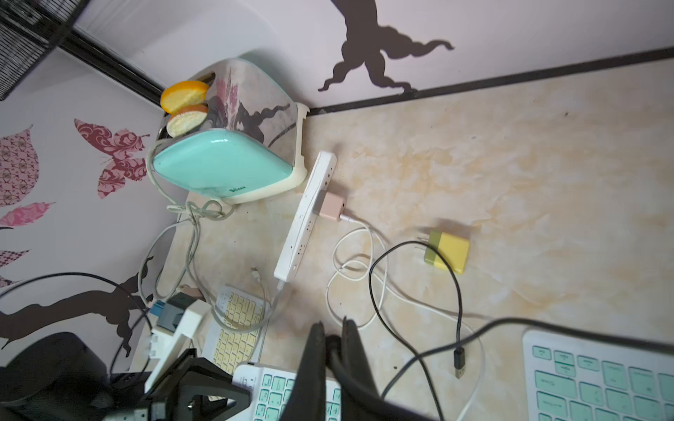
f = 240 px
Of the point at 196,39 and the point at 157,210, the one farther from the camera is the point at 157,210.
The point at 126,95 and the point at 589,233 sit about 92.2 cm from each other.
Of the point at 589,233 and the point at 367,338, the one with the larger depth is the point at 367,338.
